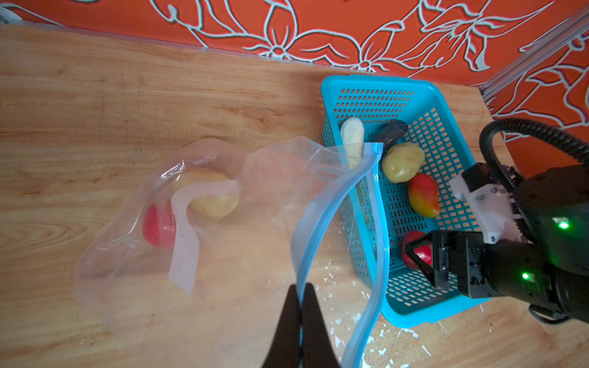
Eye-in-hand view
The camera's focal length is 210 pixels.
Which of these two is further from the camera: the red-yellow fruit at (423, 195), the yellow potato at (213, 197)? the red-yellow fruit
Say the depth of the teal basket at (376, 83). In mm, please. 377 millimetres
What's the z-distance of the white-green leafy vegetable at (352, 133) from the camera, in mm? 393 millimetres
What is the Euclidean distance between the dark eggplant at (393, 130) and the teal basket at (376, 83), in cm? 10.7 centimetres
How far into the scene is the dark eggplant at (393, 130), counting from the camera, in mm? 435 millimetres
